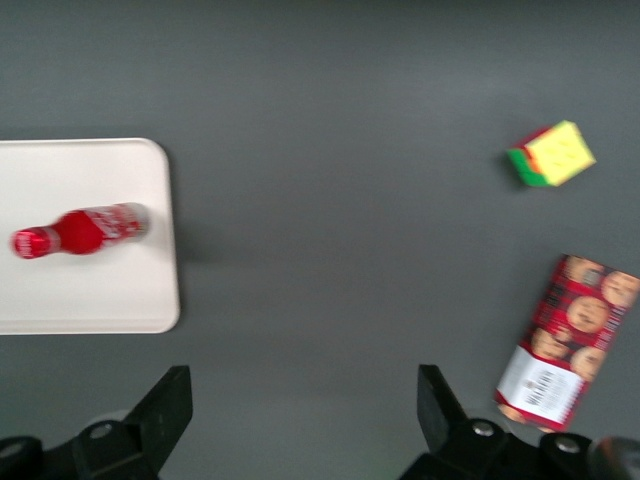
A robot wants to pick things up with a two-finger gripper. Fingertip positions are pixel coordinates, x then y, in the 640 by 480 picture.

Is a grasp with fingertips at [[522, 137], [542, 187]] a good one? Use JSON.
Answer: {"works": true}

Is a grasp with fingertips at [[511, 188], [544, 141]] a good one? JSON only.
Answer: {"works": false, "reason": "finger_hits_object"}

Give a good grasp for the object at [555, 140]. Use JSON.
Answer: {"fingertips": [[542, 188], [549, 120]]}

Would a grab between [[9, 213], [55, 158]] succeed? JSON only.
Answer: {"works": false, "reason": "misses"}

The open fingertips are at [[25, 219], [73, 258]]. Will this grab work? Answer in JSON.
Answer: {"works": true}

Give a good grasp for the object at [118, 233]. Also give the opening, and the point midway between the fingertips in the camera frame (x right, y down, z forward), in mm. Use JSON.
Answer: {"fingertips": [[50, 213], [65, 261]], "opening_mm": 49, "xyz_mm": [-260, -3, 373]}

